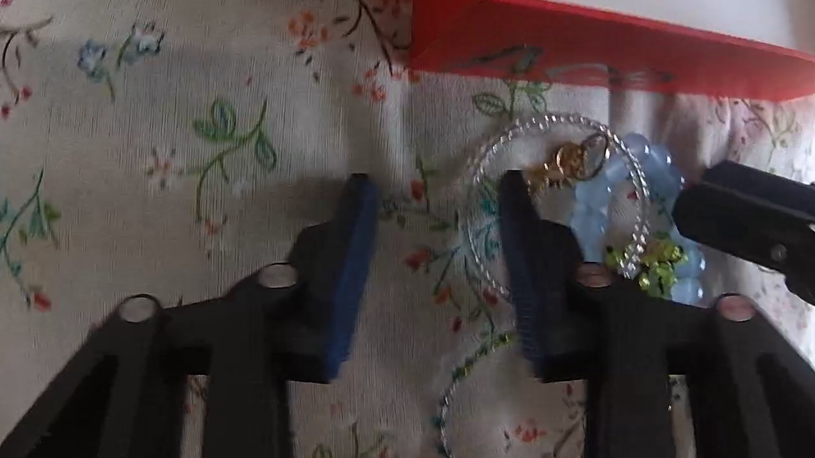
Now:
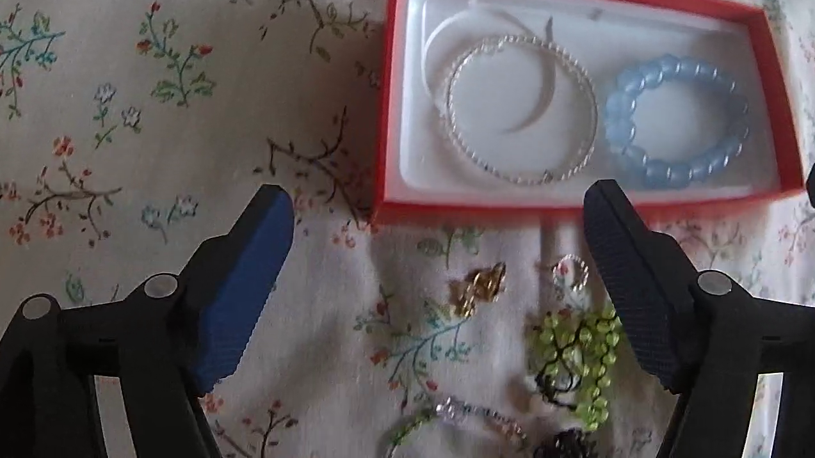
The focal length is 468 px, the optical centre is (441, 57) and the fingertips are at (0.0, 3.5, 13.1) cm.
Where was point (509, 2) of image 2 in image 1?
out of view
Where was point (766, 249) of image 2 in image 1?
[814, 144]
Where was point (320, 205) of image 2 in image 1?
[338, 38]
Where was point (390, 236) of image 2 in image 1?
[435, 87]
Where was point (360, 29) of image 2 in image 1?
out of view
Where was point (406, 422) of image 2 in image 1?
[461, 350]
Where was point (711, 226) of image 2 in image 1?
[772, 109]
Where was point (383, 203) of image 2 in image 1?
[483, 2]
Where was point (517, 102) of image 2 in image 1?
out of view
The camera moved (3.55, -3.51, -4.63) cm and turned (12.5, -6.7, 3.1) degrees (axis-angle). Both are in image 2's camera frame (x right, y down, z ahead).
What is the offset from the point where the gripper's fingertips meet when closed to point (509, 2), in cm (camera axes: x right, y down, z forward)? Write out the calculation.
Same point in image 1: out of view, so can't triangulate
Estimated depth ≈ 18.9 cm
Right of the camera = (x − centre x) × depth ÷ focal length = (509 − 441) × 18.9 ÷ 468 = 2.7 cm
Down from the camera = (y − centre y) × depth ÷ focal length = (2 − 57) × 18.9 ÷ 468 = -2.2 cm
From the fingertips = (right, down, depth) − fingertips = (2.7, -2.2, 18.9) − (0.0, 3.5, 13.1) = (2.7, -5.7, 5.8) cm
Between the fingers? no
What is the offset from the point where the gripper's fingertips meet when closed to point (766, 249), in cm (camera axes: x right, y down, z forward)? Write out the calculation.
Same point in image 1: (814, 144)
Lens distortion: too large to triangulate
Estimated depth ≈ 19.5 cm
Right of the camera ≈ 17.9 cm
Down from the camera ≈ 10.6 cm
From the fingertips = (right, down, depth) − fingertips = (17.9, 10.6, 19.5) − (0.0, 3.5, 13.1) = (17.9, 7.1, 6.4) cm
Between the fingers? no
